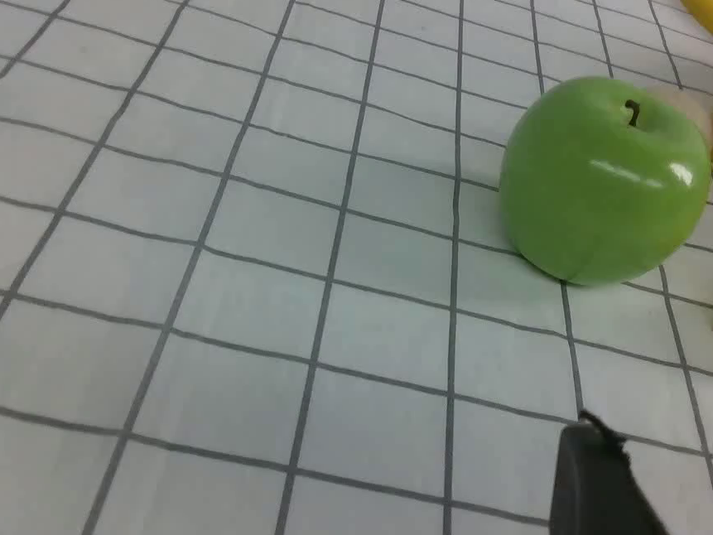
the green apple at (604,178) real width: 8 cm
